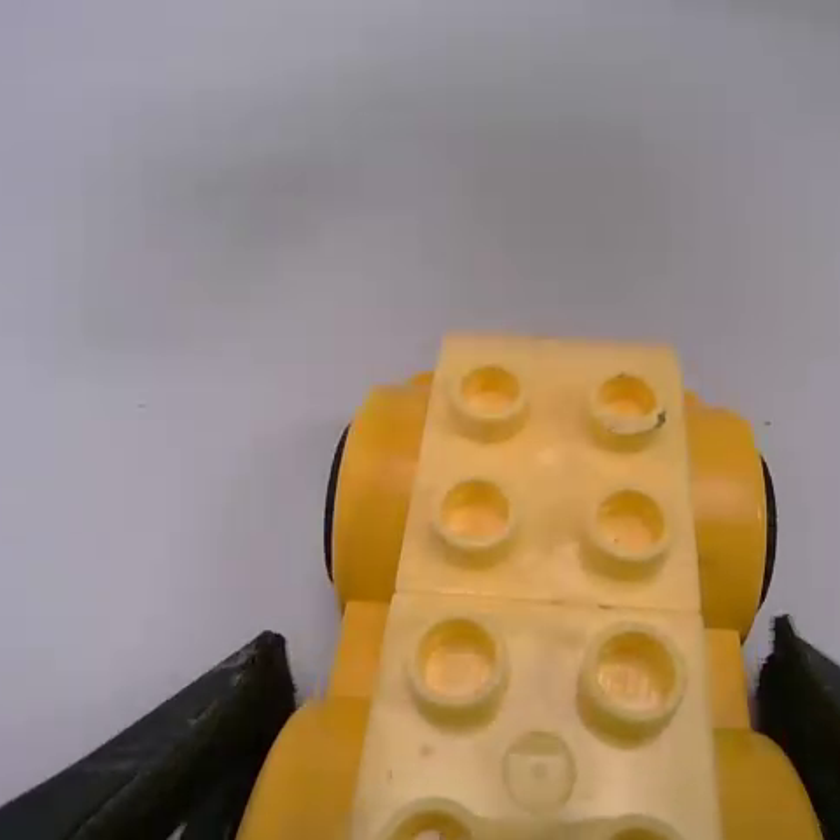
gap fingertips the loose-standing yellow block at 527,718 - 4 centimetres
